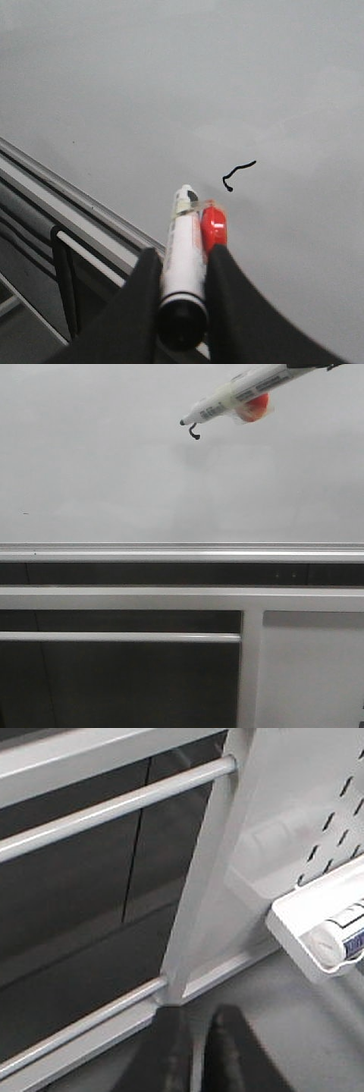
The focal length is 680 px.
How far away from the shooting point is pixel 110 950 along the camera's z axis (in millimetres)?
1121

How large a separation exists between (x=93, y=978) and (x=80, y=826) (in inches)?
30.35

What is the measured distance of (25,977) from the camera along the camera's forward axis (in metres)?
1.046

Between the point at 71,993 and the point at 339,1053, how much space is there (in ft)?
1.454

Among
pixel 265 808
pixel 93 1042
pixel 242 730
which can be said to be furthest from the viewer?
pixel 93 1042

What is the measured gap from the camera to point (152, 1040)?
9.9cm

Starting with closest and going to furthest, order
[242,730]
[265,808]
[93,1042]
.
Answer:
[242,730] < [265,808] < [93,1042]

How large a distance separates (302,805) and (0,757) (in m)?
0.290

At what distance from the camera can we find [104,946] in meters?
1.123

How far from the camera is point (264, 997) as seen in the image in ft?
3.783

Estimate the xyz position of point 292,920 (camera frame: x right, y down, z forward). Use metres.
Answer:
(0.104, 0.010, 0.635)

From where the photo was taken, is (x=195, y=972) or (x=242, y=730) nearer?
(x=242, y=730)

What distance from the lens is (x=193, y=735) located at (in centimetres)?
33.4

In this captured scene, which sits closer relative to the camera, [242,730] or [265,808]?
[242,730]

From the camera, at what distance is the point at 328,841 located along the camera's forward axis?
0.615m

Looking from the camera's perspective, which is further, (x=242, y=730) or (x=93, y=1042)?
(x=93, y=1042)

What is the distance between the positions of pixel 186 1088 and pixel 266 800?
1.286ft

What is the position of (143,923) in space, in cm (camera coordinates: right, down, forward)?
(-6.4, 2.2, 115.9)

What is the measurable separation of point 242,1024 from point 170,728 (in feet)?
0.768

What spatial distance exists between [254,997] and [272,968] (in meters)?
0.070

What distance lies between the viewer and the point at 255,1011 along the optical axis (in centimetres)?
113.6

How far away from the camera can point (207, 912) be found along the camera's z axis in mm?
552

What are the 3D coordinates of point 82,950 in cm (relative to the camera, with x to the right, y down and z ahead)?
(-15.8, 6.4, 109.2)
